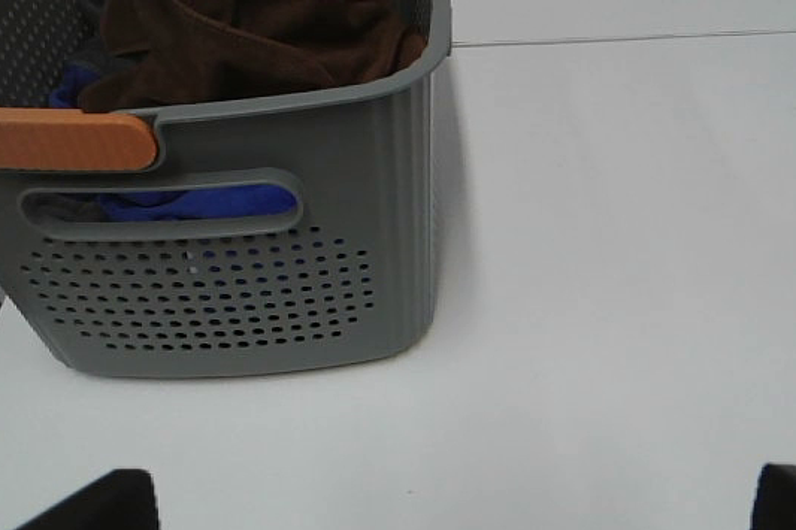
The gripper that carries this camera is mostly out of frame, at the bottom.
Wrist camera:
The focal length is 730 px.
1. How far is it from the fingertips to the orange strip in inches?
About 9.7 inches
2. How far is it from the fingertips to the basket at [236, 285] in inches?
About 10.9 inches
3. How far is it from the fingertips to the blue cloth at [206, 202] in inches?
About 10.3 inches
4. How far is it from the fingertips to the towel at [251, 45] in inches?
About 15.0 inches
